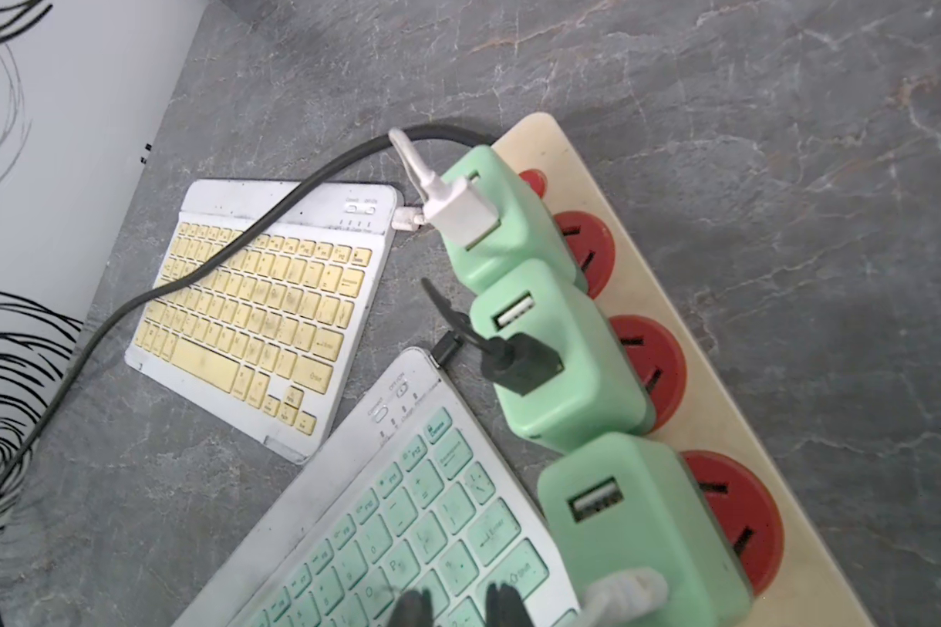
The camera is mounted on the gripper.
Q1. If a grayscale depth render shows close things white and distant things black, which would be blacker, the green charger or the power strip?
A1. The power strip

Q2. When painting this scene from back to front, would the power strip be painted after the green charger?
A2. No

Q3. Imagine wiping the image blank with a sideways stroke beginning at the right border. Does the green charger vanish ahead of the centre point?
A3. Yes

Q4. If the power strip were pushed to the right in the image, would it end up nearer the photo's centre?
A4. No

